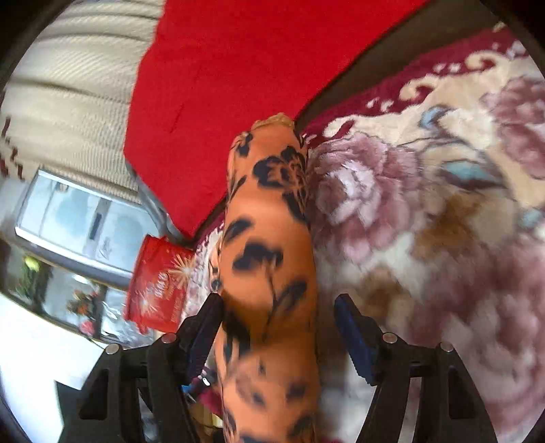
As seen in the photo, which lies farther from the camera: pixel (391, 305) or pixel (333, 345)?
Pixel (333, 345).
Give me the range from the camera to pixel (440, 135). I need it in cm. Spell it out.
Twelve centimetres.
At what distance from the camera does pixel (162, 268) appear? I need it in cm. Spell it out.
Sixty-two centimetres.
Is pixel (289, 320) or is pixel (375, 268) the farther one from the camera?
Pixel (375, 268).
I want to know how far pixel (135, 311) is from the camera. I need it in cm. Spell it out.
Fifty-four centimetres.
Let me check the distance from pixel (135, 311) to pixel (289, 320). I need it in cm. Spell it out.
Sixty-six centimetres.
